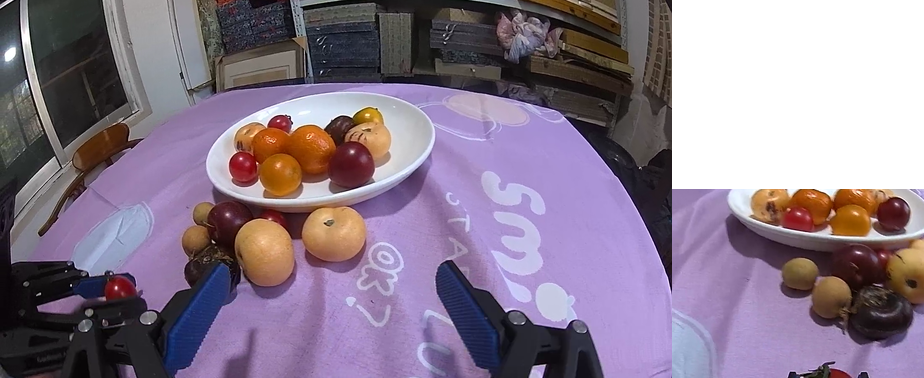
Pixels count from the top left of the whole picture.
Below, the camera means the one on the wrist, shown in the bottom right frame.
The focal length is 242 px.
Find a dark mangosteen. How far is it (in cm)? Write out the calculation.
Position in the image: (881, 312)
Endpoints: (852, 306), (911, 321)
Apparent size = √((911 − 852)² + (321 − 306)²) = 61 px
Actual size ≈ 4.2 cm
Distance = focal length × actual size / apparent size = 242 × 4.2 / 61 = 16.7 cm
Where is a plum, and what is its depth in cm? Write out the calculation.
Position in the image: (857, 263)
Endpoints: (831, 274), (878, 258)
Apparent size = √((878 − 831)² + (274 − 258)²) = 50 px
Actual size ≈ 3.7 cm
Distance = focal length × actual size / apparent size = 242 × 3.7 / 50 = 17.9 cm
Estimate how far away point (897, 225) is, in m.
0.24
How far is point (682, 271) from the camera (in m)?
0.20
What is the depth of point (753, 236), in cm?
24.3
